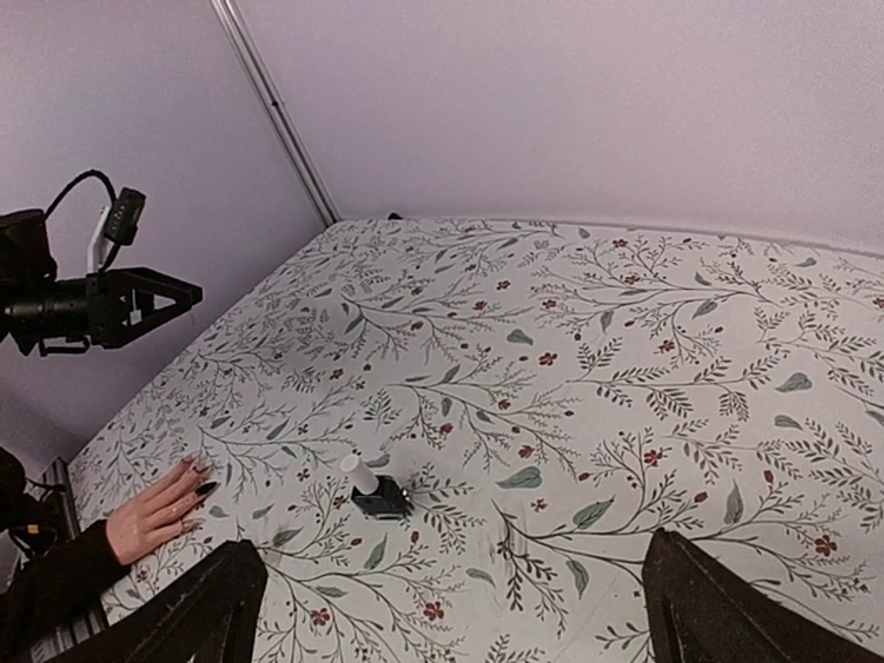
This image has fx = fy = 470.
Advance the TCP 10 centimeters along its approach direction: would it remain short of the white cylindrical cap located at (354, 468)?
yep
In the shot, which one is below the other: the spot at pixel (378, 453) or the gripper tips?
the gripper tips
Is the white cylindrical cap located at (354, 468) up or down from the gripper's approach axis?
down
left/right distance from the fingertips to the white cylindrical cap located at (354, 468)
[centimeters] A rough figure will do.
left: 6 centimeters
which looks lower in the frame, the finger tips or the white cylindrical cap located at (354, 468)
the finger tips
